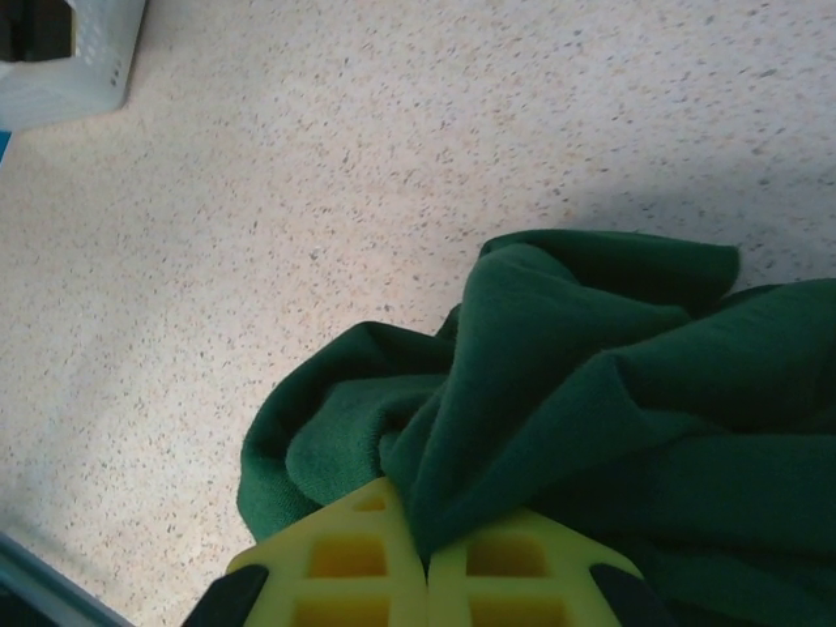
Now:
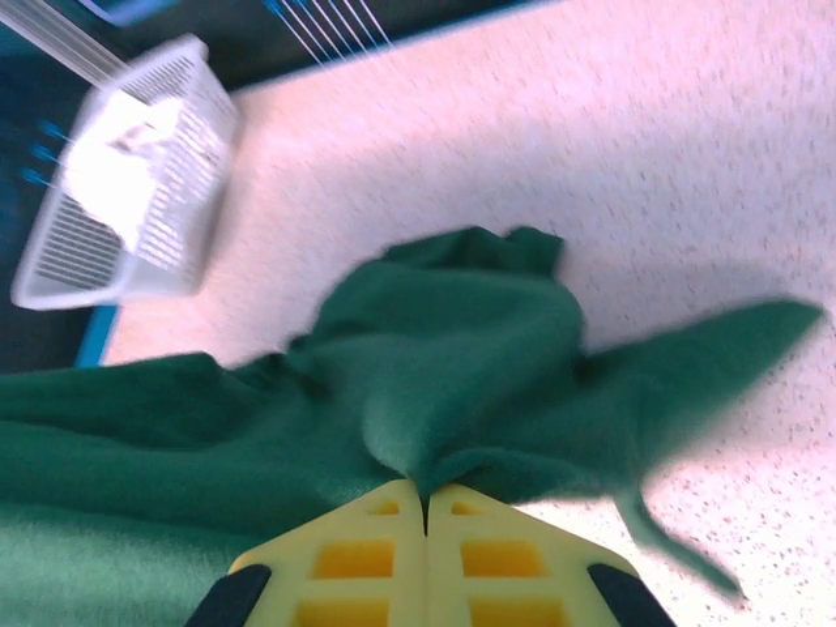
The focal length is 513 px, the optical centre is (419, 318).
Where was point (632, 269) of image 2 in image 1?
[682, 98]
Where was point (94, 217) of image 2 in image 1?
out of view
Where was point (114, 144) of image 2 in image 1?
out of view
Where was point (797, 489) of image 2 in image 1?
out of view
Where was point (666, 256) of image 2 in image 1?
[733, 82]
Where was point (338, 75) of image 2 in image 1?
out of view
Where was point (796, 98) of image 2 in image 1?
out of view
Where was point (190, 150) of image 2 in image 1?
out of view
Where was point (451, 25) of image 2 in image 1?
out of view
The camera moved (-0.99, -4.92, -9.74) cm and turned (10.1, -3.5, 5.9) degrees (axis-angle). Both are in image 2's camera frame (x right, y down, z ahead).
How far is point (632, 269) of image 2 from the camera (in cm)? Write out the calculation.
Match in image 1: (682, 98)
Lens distortion: small
With the camera's turn undone = (682, 98) rotated by (-10.1, 3.5, -5.9) degrees = (686, 167)
Shift in y = 167 − 269 = -102 px
Pixels from centre = 167 − 318 = -151 px
Depth = (focal length × move down − pixels from centre × move ahead) / shift = (513 × (-4.92) − (-151) × (-9.74)) / (-102) = (-2523.96 − 1470.74) / (-102) = -3994.7 / (-102) = 39.2 cm
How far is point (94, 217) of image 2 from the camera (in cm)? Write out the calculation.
Match in image 1: out of view, so can't triangulate
Depth by eye ≈ 71.2 cm
